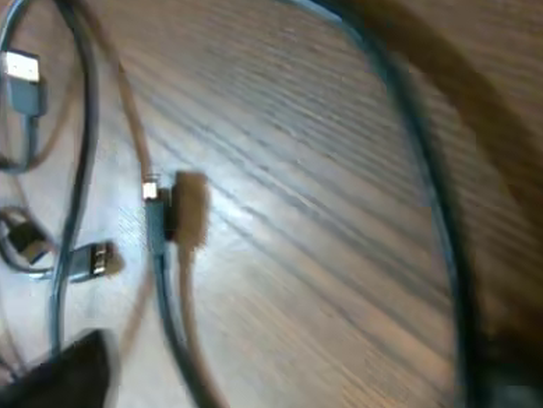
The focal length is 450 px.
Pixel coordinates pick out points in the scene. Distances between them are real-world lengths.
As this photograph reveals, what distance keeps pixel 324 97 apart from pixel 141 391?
16.3 centimetres

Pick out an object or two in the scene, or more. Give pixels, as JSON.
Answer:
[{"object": "cables", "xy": [415, 148]}]

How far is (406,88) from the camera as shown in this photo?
96mm

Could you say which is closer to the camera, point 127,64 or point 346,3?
point 346,3

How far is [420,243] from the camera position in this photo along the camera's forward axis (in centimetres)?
10.0

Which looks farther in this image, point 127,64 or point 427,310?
point 127,64

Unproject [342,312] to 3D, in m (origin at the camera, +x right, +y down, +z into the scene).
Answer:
(0.019, 0.028, 0.119)

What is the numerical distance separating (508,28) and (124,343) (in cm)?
19.6

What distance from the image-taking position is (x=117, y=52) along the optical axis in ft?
0.577

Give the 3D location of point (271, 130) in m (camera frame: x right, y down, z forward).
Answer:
(0.000, -0.020, 0.126)

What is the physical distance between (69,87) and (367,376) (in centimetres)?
18.0

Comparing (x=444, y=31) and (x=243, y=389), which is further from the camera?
(x=243, y=389)

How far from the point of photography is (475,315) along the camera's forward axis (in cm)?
9.3

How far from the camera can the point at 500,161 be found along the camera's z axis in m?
0.085

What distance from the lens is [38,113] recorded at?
23.0cm

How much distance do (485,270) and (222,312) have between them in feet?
0.299

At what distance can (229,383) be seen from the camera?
15.9 centimetres

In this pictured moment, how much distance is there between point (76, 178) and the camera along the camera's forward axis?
8.63 inches
